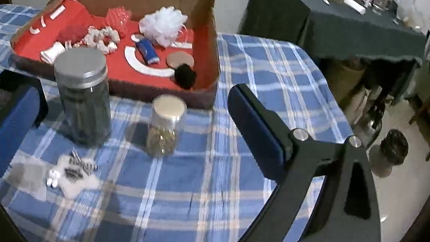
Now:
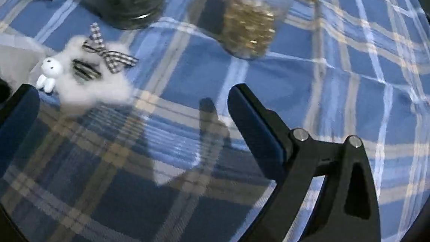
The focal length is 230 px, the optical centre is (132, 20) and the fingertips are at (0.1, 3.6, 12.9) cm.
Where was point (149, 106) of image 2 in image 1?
[110, 188]
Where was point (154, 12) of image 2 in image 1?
[105, 137]
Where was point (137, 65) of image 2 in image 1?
[100, 168]
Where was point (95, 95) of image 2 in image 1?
[81, 186]
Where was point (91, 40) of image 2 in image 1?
[73, 158]
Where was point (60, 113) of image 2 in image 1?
[64, 197]
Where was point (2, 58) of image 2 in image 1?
[23, 171]
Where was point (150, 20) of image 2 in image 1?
[103, 141]
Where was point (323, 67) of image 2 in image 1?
[212, 156]
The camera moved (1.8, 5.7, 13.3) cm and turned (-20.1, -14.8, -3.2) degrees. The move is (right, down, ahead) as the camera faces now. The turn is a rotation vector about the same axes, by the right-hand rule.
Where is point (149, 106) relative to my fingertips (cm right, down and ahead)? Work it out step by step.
Same point in image 1: (110, 188)
Lens distortion: too large to triangulate
Depth by eye: about 13.4 cm
Right of the camera: about 1.1 cm
Down from the camera: about 5.3 cm
Offset = (right, down, depth) - fingertips = (1.1, 5.3, 13.4) - (0.1, 3.6, 12.9) = (1.0, 1.7, 0.5) cm
Would closing now pinch that exact spot? maybe
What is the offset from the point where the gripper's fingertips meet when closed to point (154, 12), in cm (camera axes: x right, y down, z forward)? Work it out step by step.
Same point in image 1: (105, 137)
Lens distortion: too large to triangulate
Depth by eye: about 17.4 cm
Right of the camera = (x - centre x) * depth / focal length = (154 - 132) * 17.4 / 230 = 1.7 cm
Down from the camera = (y - centre y) * depth / focal length = (12 - 20) * 17.4 / 230 = -0.6 cm
Offset = (right, down, depth) - fingertips = (1.7, -0.6, 17.4) - (0.1, 3.6, 12.9) = (1.6, -4.2, 4.5) cm
Would closing now pinch that exact spot? no
